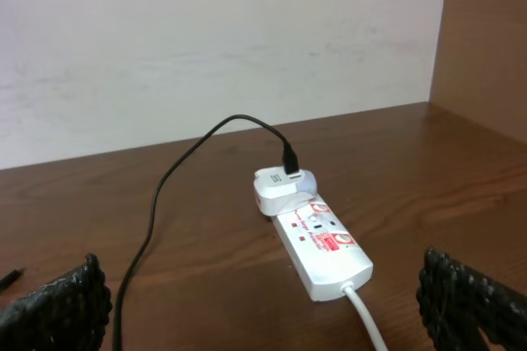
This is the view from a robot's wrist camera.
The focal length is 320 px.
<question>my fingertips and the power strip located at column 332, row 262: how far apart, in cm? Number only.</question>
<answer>20.8</answer>
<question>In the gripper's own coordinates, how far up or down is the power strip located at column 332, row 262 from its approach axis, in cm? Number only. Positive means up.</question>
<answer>-12.1</answer>
